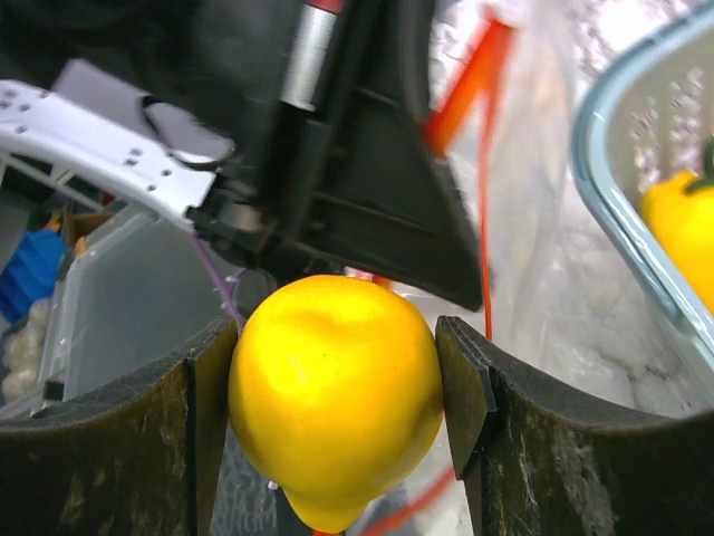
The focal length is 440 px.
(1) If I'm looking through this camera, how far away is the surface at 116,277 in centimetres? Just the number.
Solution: 71.7
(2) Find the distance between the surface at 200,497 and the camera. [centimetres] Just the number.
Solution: 10.3
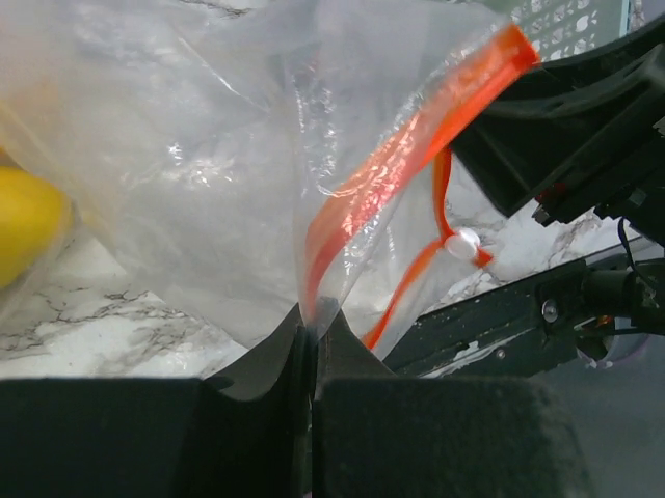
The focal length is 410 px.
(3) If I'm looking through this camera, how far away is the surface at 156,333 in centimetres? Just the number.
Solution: 34.4
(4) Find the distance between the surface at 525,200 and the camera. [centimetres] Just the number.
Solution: 21.8
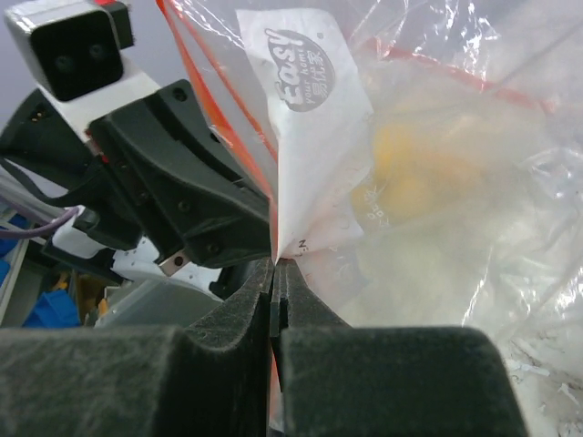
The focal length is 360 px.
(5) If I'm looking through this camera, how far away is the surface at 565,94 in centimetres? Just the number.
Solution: 46.3
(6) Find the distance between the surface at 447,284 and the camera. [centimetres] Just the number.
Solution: 42.6
